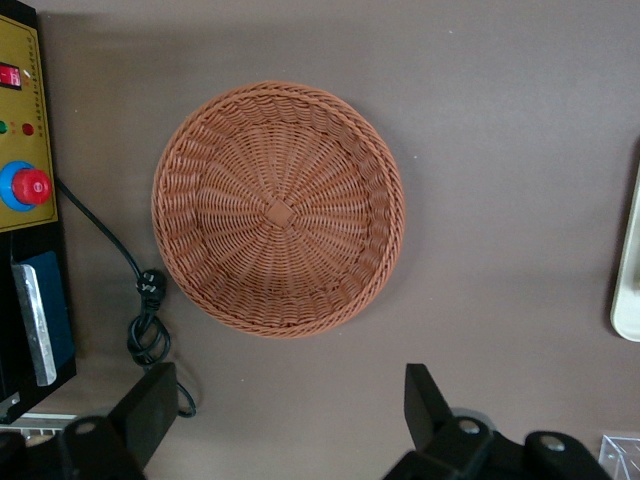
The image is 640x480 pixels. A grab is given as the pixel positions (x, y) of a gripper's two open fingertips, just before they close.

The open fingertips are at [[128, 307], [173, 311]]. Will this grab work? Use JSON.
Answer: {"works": true}

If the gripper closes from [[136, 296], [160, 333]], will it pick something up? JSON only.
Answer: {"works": false, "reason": "finger_hits_object"}

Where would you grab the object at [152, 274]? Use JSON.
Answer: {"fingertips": [[127, 313], [169, 317]]}

